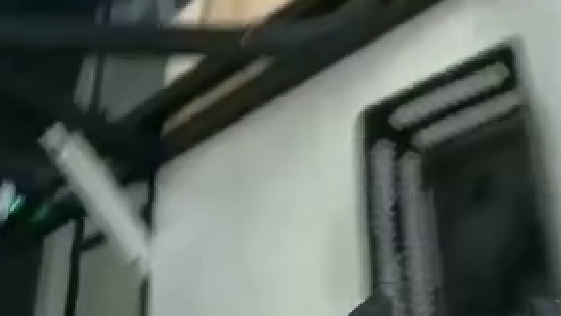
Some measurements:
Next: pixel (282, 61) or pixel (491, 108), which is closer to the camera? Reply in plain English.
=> Out of pixel (282, 61) and pixel (491, 108), closest to the camera is pixel (491, 108).
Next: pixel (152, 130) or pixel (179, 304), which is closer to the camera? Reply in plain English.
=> Out of pixel (152, 130) and pixel (179, 304), closest to the camera is pixel (179, 304).
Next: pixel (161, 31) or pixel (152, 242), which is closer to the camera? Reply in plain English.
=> Out of pixel (161, 31) and pixel (152, 242), closest to the camera is pixel (161, 31).
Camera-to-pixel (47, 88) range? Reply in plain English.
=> Measured from the camera, pixel (47, 88) is 61.3cm away.
